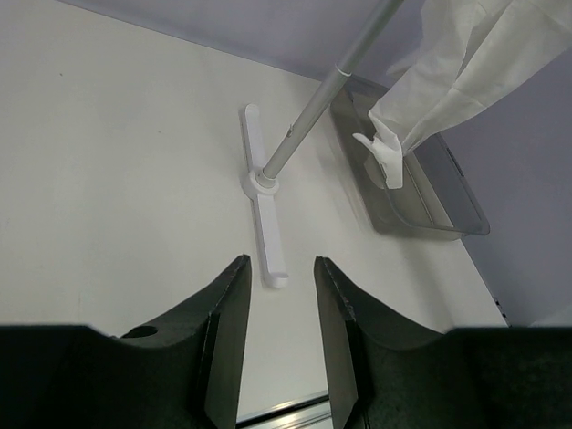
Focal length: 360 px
Q1. In this picture, how far from the camera is the spot at pixel (295, 397)? Round it.
A1. approx. 44 cm

Q2. Could you estimate how far the spot at pixel (253, 28) is from the camera? Round it.
A2. approx. 79 cm

Q3. Please report the distance between the lens and the spot at pixel (173, 265). Round it.
A3. approx. 46 cm

Q4. I'm wondering how far the spot at pixel (378, 74) is from the spot at pixel (253, 28). Round it.
A4. approx. 40 cm

Q5. Q: distance between the spot at pixel (63, 302) and the spot at pixel (173, 265)? Round it.
A5. approx. 13 cm

